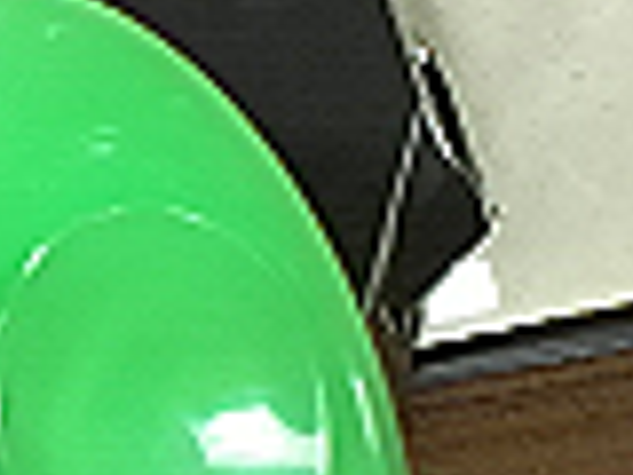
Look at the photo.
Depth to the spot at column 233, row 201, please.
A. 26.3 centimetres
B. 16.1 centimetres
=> B.
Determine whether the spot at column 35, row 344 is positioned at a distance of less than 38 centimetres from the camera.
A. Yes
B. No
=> A.
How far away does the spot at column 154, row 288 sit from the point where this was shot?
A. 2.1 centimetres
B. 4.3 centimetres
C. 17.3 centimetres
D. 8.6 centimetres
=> C.
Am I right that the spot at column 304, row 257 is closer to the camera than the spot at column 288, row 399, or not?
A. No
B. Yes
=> B.
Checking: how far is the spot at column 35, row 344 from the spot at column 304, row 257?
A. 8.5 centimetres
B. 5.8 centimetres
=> A.
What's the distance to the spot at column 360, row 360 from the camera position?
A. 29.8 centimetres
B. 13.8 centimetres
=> B.
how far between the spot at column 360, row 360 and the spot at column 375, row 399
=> 0.9 centimetres
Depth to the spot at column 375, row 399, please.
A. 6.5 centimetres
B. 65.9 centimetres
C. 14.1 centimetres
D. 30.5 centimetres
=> C.
